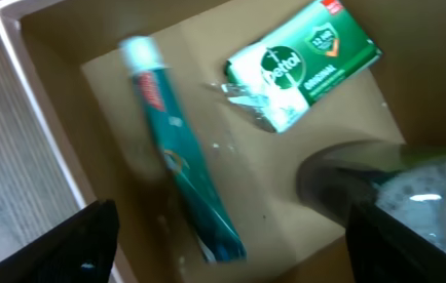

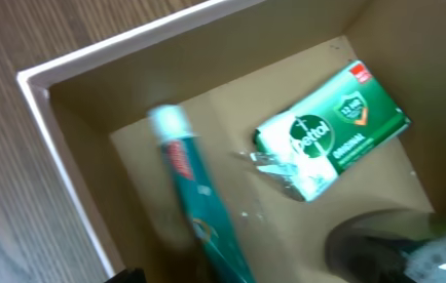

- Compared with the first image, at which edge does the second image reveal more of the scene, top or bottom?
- top
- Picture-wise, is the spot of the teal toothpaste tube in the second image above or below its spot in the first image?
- below
